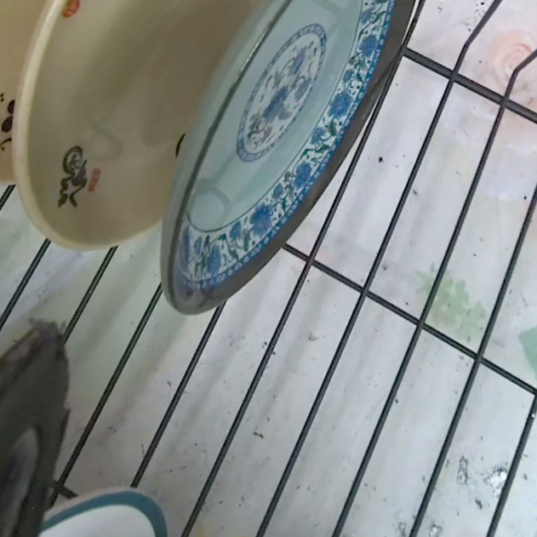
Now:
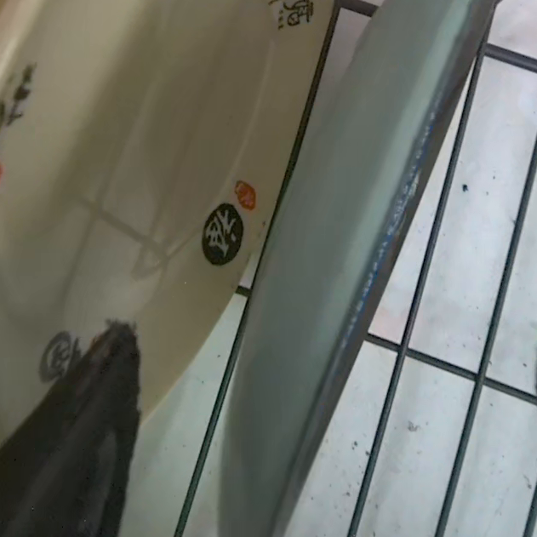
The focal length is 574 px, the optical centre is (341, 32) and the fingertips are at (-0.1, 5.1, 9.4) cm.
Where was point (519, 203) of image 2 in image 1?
[410, 174]
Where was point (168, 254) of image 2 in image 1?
[156, 145]
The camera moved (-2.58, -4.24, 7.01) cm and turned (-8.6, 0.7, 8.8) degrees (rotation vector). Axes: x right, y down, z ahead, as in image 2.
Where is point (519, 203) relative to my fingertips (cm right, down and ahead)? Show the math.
Match in image 1: (410, 174)
Lens distortion: small
With the camera's turn undone = (410, 174) rotated by (8.6, -0.7, -8.8) degrees = (415, 74)
Parallax in y = 74 − 203 = -129 px
Pixels from centre = 74 − 32 = 42 px
Depth = (focal length × move down − pixels from centre × move ahead) ÷ parallax = (574 × (-4.24) − 42 × 7.01) ÷ (-129) = (-2433.76 − 294.42) ÷ (-129) = -2728.18 ÷ (-129) = 21.1 cm
Right of the camera ≈ 6.6 cm
Down from the camera ≈ 5.9 cm
From the fingertips = (right, down, depth) − fingertips = (6.6, 5.9, 21.1) − (-0.1, 5.1, 9.4) = (6.7, 0.8, 11.7) cm
If I closed now, would that point be between the fingertips? no
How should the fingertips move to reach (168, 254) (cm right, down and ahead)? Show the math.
Match in image 1: (156, 145)
Lens distortion: small
With the camera's turn undone = (156, 145) rotated by (8.6, -0.7, -8.8) degrees = (165, 85)
Parallax in y = 85 − 254 = -169 px
Pixels from centre = 85 − 32 = 53 px
Depth = (focal length × move down − pixels from centre × move ahead) ÷ parallax = (574 × (-4.24) − 53 × 7.01) ÷ (-169) = (-2433.76 − 371.53) ÷ (-169) = -2805.29 ÷ (-169) = 16.6 cm
Right of the camera ≈ -5.0 cm
Down from the camera ≈ 6.0 cm
From the fingertips = (right, down, depth) − fingertips = (-5.0, 6.0, 16.6) − (-0.1, 5.1, 9.4) = (-4.9, 0.9, 7.2) cm
If I closed now, would that point be between the fingertips? no
